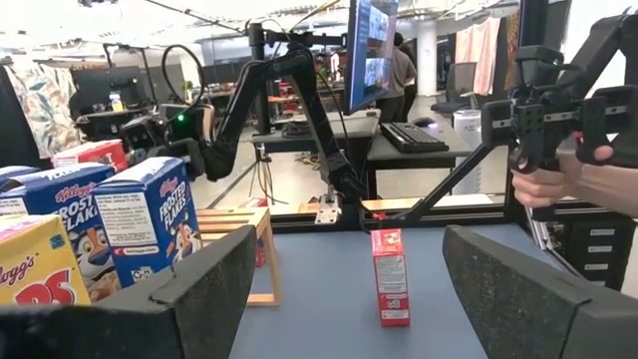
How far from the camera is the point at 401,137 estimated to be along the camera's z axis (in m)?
1.194

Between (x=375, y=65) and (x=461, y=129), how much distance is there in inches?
27.37

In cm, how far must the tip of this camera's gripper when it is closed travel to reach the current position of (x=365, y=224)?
63.6

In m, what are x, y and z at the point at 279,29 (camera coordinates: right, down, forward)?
(-0.148, -0.539, 1.132)

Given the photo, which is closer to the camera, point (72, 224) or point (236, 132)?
point (72, 224)

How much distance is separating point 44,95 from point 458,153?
5807 mm

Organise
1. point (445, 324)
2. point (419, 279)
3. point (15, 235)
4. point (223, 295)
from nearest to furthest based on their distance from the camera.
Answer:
1. point (223, 295)
2. point (15, 235)
3. point (445, 324)
4. point (419, 279)

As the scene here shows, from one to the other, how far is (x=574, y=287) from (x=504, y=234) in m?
0.678

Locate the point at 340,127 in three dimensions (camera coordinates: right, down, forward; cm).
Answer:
(6.9, -20.5, 119.6)

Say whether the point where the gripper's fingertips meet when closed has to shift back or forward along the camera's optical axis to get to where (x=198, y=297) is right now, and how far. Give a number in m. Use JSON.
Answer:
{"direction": "back", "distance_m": 0.042}

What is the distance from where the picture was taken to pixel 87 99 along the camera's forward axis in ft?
12.237

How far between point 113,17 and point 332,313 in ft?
18.806

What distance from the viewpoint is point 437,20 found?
472.5 centimetres

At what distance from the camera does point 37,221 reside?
17.2 cm

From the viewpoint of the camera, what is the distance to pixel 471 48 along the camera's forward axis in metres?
4.806

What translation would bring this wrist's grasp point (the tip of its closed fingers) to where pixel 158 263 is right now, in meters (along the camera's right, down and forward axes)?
(-0.135, 0.043, 0.135)

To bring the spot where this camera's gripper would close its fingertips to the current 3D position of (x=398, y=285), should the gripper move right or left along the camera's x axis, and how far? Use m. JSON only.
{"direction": "right", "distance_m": 0.091}

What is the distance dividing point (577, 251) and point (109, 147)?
887 millimetres

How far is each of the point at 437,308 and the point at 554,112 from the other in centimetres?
30.6

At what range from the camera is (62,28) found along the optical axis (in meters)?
4.533

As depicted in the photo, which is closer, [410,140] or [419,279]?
[419,279]

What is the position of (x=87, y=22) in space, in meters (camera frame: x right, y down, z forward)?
(-3.358, -2.295, 4.574)

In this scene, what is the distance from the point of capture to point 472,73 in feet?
15.710

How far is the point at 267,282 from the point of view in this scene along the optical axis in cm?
57.8

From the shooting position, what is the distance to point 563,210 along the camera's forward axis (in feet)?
2.260

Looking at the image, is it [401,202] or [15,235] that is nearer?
[15,235]

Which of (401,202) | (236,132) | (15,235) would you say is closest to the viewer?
(15,235)
